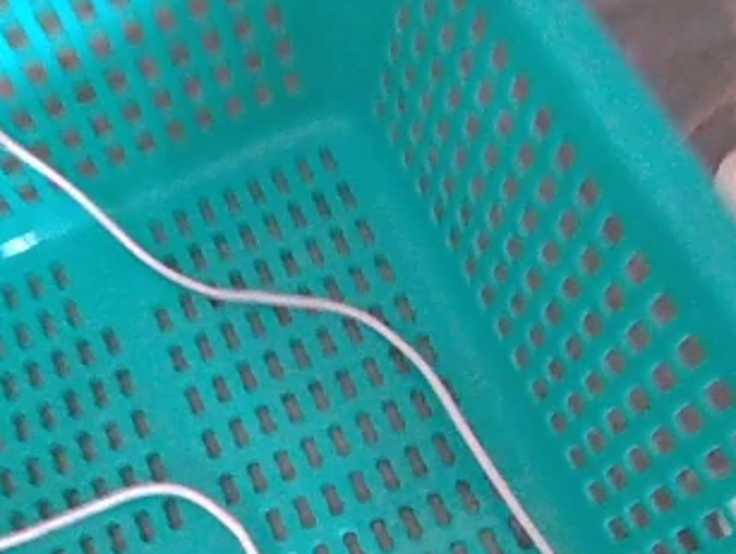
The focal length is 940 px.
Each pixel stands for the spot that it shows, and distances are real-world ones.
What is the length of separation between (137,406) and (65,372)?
0.029m

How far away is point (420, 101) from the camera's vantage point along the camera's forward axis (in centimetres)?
27.8

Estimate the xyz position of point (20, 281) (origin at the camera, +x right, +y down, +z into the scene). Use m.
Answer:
(-0.117, 0.002, 0.306)

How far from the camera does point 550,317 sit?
0.251 meters

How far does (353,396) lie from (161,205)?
0.094 meters

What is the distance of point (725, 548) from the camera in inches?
8.30

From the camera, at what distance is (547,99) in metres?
0.218

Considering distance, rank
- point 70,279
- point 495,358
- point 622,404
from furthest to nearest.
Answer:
point 70,279 > point 495,358 > point 622,404

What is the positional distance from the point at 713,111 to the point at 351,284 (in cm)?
13.7

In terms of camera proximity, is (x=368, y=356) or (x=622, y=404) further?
(x=368, y=356)

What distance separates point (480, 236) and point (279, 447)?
0.086m

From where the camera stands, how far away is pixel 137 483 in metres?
0.277

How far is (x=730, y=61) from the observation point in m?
0.339

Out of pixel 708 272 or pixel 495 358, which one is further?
pixel 495 358

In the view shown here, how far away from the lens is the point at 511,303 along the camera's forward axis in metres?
0.267

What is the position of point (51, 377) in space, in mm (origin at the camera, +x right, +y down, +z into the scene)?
(-101, 32, 292)

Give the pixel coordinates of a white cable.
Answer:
[231,296]

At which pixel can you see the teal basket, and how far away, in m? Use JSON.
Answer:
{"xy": [519, 154], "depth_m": 0.238}

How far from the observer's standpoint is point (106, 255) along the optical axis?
0.309 meters
